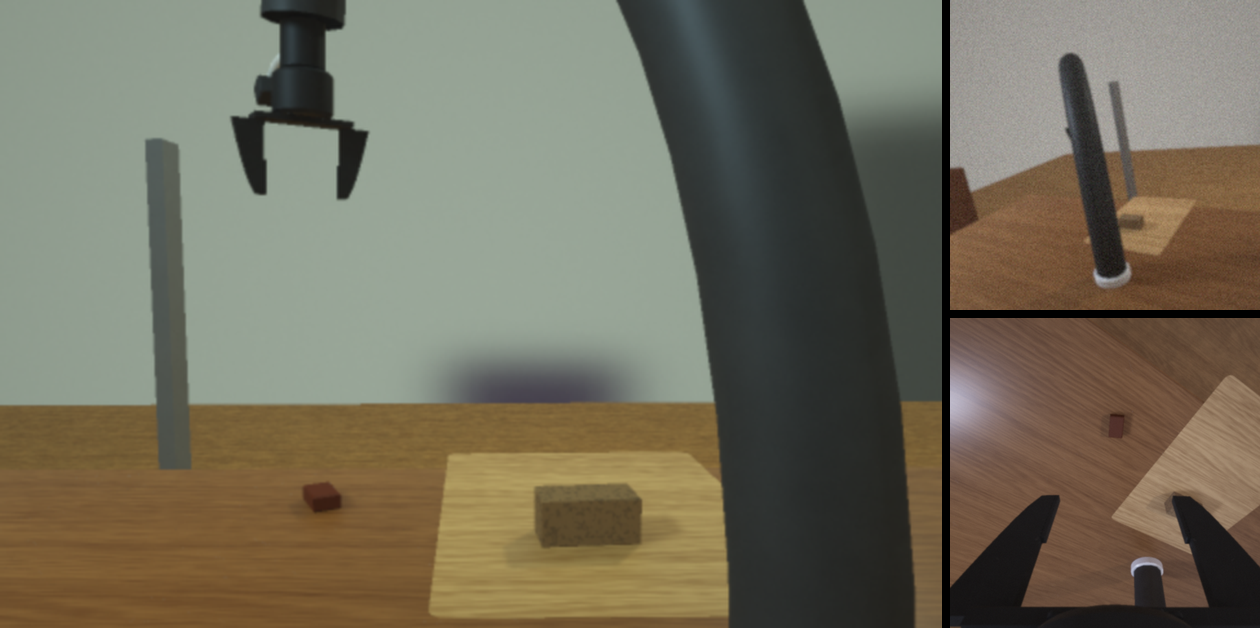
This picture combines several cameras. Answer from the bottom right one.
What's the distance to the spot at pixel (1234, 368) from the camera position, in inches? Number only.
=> 40.2
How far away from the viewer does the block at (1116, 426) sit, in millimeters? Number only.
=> 380
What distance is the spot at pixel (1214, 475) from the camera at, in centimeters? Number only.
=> 43.6
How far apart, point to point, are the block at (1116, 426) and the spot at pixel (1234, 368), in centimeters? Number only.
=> 98.2
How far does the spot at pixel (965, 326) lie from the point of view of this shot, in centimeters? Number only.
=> 33.0
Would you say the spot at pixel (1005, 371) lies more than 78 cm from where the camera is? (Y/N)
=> N.
